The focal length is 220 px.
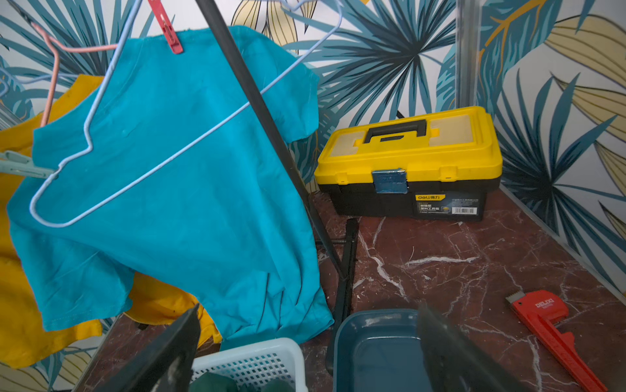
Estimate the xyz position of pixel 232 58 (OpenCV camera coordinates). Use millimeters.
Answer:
(-77, -128, 226)

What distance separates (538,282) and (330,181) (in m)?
0.397

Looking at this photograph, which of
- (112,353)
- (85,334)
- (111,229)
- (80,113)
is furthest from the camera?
(112,353)

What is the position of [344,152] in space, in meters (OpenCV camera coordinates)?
(0.087, -0.089, 0.520)

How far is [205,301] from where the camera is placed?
48.8cm

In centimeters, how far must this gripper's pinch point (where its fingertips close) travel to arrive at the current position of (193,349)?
4.9

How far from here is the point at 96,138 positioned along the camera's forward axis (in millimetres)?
285

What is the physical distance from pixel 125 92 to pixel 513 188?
770mm

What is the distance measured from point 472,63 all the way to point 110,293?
86.6 cm

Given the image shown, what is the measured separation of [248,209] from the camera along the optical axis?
41.1cm

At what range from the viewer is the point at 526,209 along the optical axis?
0.499 metres

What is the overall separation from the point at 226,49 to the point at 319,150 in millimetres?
493

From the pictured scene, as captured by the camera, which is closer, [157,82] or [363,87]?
[157,82]

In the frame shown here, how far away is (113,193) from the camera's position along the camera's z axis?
1.035ft

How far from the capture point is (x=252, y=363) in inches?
14.11

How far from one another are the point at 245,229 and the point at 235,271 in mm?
114

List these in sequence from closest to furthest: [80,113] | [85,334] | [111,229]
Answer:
[80,113] < [111,229] < [85,334]

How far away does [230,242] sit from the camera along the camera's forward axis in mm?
414

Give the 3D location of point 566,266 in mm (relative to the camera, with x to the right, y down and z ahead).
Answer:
(424, 113, 359)

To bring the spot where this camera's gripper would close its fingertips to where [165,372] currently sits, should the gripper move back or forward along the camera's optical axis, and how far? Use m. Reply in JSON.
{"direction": "back", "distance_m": 0.022}

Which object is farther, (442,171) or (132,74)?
(442,171)

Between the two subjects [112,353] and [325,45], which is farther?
[112,353]

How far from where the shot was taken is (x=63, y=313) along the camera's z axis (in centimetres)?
32.7

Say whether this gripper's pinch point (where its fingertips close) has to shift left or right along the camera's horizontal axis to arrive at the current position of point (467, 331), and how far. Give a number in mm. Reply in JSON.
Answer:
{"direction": "right", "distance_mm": 254}

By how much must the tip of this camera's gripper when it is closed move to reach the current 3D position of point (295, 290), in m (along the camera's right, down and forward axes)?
(-0.027, 0.142, 0.370)

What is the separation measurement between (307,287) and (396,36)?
22.89 inches

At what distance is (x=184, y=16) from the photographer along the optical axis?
20.18 inches
